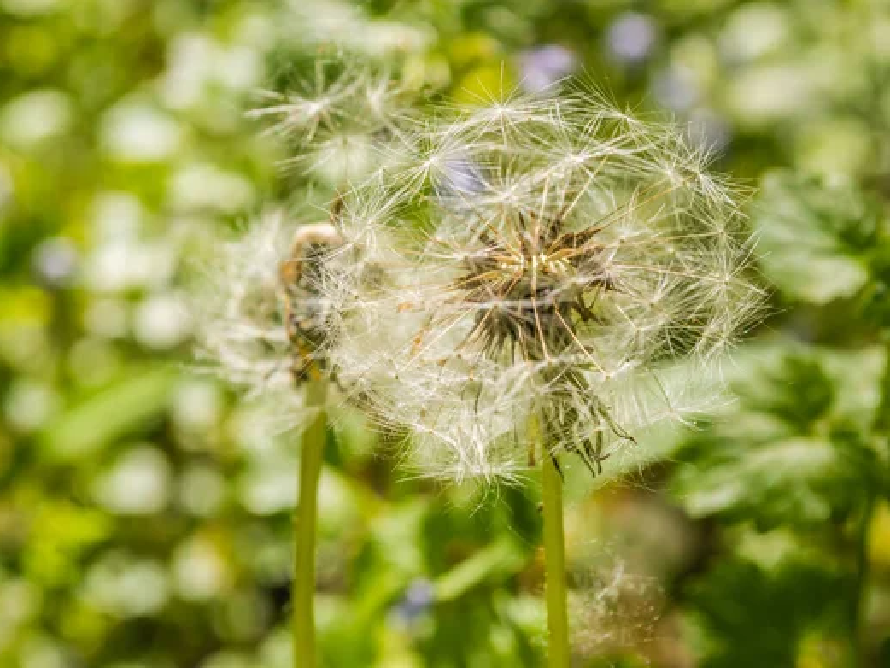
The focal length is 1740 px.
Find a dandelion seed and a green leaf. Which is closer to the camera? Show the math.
Dandelion seed: pixel (538, 282), depth: about 16.4 cm
Green leaf: pixel (786, 439), depth: about 20.5 cm
Depths: 16.4 < 20.5
Answer: dandelion seed
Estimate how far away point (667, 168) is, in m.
0.180
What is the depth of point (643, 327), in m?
0.173
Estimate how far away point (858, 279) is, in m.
0.206
